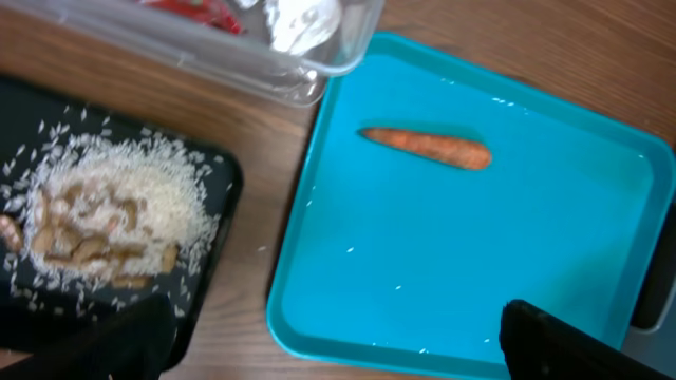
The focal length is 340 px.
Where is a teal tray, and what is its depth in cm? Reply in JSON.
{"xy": [426, 241], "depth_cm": 34.0}
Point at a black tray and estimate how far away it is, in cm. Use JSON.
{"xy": [32, 105], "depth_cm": 25.3}
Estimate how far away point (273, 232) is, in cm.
30.9
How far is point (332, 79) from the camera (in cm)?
28.6
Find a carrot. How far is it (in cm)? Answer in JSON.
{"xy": [463, 153], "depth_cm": 31.0}
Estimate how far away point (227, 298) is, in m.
0.308
